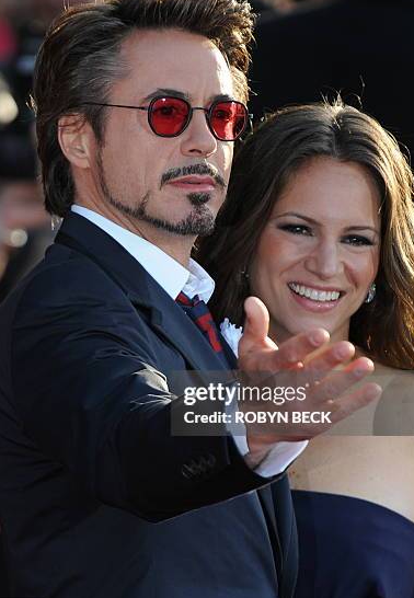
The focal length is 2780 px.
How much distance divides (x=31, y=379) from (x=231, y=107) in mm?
1358

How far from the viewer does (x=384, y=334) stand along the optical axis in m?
7.34

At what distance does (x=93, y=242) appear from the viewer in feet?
17.7

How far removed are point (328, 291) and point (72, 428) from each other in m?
2.68

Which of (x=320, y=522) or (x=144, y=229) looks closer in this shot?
(x=144, y=229)

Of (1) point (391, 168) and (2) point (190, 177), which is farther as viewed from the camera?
(1) point (391, 168)

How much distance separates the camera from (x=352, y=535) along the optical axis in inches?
267

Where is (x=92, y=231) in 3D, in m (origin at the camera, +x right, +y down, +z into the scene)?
(-0.22, -0.13, 5.45)

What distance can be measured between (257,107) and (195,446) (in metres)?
4.22

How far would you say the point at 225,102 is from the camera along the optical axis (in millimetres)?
5823

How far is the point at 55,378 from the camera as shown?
14.8 feet

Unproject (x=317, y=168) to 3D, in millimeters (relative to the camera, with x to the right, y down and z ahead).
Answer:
(283, -337, 7151)

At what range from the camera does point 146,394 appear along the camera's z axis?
427 cm

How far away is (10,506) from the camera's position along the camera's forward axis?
5178 mm

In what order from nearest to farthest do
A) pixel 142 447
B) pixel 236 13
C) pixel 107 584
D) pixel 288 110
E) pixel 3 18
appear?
pixel 142 447, pixel 107 584, pixel 236 13, pixel 288 110, pixel 3 18

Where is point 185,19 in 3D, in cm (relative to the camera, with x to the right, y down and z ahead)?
(-5, -60, 594)

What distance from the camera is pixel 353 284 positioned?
7.08 metres

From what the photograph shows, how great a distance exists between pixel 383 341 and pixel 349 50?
136cm

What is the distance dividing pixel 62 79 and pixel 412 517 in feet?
5.32

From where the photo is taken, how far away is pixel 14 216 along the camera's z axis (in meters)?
9.37

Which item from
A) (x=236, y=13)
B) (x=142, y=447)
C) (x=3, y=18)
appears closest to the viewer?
(x=142, y=447)

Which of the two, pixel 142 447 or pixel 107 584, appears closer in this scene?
pixel 142 447

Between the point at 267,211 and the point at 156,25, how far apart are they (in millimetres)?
1345
